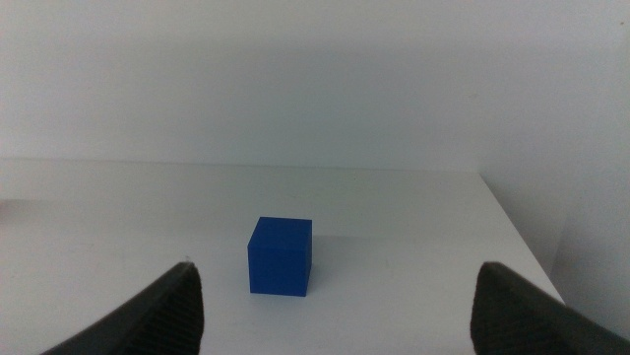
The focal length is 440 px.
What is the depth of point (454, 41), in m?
0.58
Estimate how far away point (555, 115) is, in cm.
61.9
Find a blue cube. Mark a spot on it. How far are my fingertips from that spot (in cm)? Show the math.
Where the fingertips would meet: pixel (335, 300), depth ≈ 11.9 cm
Blue cube: pixel (281, 242), depth ≈ 38.0 cm
Forward = object depth − fingertip depth = 38.0 − 11.9 = 26.1 cm
Right of the fingertips ≈ -3.1 cm
Down from the fingertips ≈ 2.1 cm
Straight-line distance = √(forward² + right² + down²) = √(26.1² + (-3.1)² + 2.1²) = 26.4 cm
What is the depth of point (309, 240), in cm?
40.3
